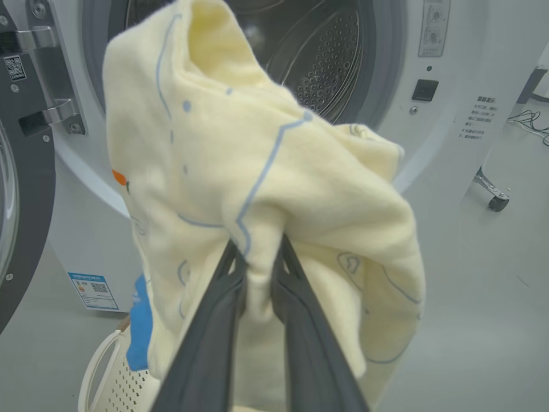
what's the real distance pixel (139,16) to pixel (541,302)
About 100.6 cm.

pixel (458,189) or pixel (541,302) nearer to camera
Pixel (458,189) is the nearer one.

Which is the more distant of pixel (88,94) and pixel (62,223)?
The more distant is pixel (62,223).

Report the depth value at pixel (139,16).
I'd estimate 26.0 cm.

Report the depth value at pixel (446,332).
I'd estimate 61.3 cm.

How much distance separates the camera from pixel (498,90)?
Around 28.7 cm.

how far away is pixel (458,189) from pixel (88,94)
Best guess: 45.7 cm.

